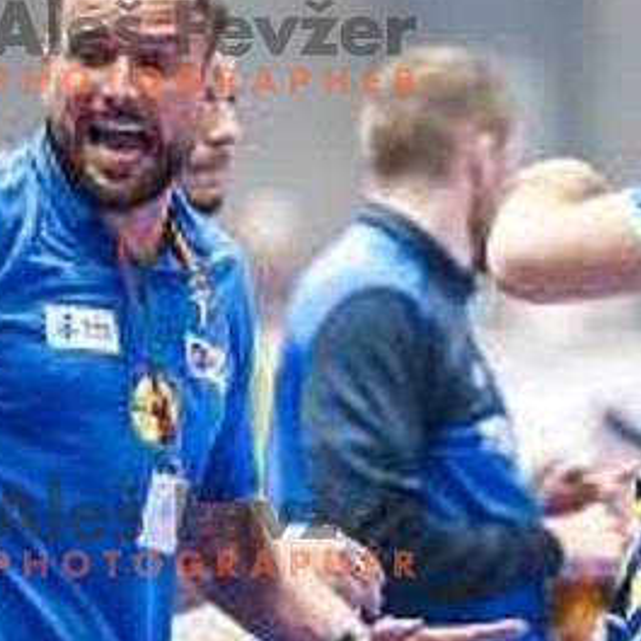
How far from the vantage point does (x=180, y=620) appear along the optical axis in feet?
27.8

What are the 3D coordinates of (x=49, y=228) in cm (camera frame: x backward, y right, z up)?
(-810, -36, 12)

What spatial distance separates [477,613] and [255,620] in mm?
425

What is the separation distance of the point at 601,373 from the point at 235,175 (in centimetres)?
65

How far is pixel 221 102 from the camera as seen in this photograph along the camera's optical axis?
8.54m

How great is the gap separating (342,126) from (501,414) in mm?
487

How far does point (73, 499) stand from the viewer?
8139 mm

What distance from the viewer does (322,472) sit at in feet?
28.5

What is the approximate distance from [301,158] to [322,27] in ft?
0.62

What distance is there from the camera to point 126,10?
27.7ft

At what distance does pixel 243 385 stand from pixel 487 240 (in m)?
0.49

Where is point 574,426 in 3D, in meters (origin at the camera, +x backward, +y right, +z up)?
(-8.98, 0.37, -0.16)

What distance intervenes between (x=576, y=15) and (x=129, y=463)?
3.41 feet

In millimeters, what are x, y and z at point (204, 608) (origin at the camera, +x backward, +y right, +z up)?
(-8507, -162, -401)

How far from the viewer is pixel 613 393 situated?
8.88 metres

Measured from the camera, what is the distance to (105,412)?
8115 mm

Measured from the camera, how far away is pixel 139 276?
8.23m

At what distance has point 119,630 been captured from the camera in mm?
8216
